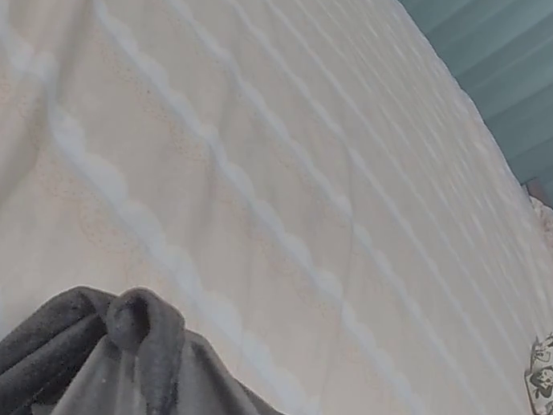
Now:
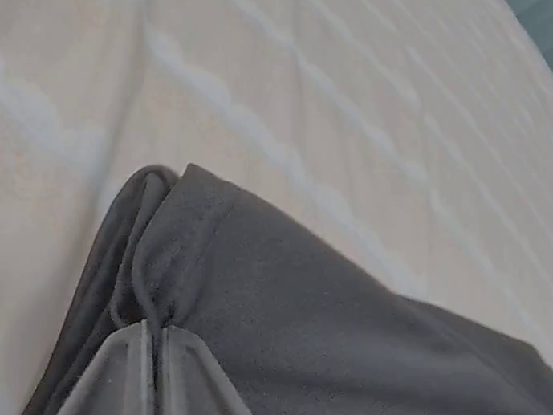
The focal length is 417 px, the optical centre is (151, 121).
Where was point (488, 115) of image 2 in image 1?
[432, 224]
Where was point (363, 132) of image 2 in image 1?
[275, 240]
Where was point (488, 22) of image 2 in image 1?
[451, 127]
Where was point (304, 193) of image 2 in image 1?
[189, 299]
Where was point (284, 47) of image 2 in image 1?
[204, 144]
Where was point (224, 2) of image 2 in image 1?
[148, 90]
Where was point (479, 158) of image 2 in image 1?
[412, 271]
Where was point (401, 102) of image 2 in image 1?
[330, 209]
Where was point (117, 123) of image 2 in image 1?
out of view
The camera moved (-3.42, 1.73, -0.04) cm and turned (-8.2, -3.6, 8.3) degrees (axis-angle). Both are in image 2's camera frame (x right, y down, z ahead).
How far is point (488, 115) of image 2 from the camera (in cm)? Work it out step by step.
Match in image 1: (432, 224)
Lens distortion: too large to triangulate
Depth by eye ≈ 39.3 cm
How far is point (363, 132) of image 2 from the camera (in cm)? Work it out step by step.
Match in image 1: (275, 240)
Lens distortion: too large to triangulate
Depth by eye ≈ 24.1 cm
